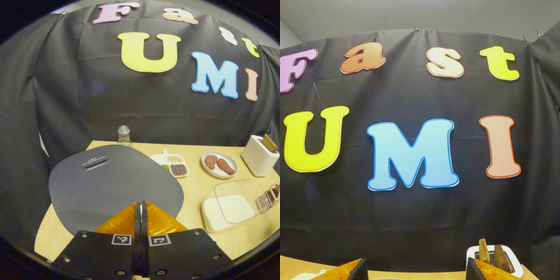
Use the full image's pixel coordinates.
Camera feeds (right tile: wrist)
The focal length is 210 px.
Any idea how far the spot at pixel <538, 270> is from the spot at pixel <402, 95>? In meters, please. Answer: 1.072 m or so.
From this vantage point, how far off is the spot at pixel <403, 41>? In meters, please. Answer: It's roughly 0.987 m from the lens.
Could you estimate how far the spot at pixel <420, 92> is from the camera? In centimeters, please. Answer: I'd estimate 89.3 cm.
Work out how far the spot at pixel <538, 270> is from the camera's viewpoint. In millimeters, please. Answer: Depth: 608 mm.
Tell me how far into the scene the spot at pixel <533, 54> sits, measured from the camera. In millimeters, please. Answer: About 1068 mm.
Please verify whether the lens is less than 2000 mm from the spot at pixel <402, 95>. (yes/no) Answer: Yes
